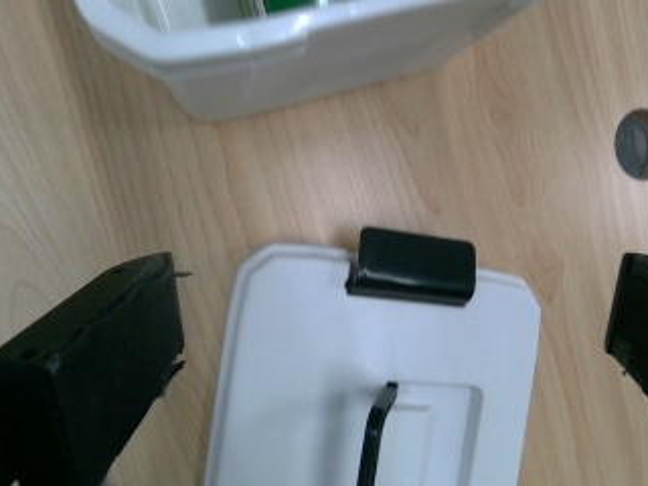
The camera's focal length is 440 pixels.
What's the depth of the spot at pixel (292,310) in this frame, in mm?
223 mm.
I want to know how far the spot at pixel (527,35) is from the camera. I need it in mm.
268 mm.
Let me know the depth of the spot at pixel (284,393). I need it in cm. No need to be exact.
22 cm.
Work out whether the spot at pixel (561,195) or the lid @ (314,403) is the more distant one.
The spot at pixel (561,195).
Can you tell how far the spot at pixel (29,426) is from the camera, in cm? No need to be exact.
6 cm.
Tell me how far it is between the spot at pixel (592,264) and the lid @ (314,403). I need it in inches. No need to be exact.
8 in.
